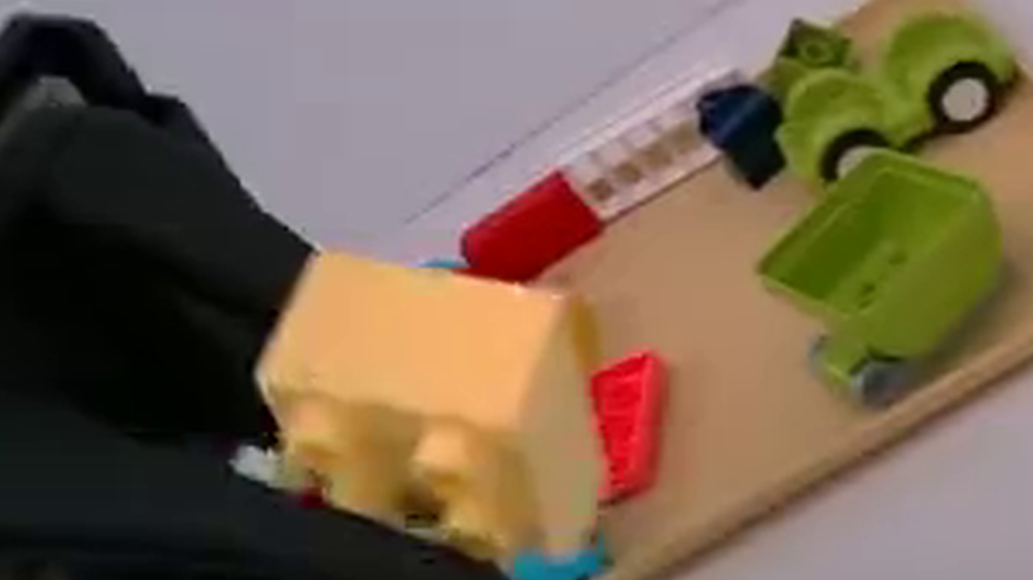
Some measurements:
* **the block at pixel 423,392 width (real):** 45 millimetres
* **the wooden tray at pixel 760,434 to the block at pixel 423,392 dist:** 316 millimetres
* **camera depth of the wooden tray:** 475 millimetres
